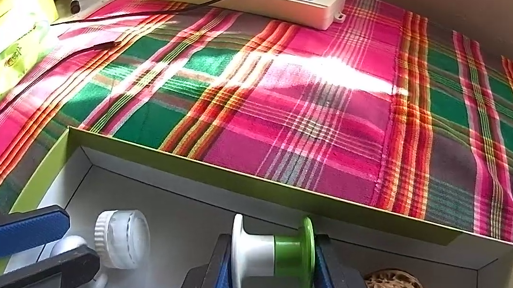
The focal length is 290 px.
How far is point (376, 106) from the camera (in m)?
0.19
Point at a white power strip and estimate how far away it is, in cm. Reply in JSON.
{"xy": [308, 3], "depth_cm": 24.2}
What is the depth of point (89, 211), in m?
0.14
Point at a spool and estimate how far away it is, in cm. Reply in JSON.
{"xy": [255, 254], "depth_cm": 10.4}
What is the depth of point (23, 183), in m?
0.15
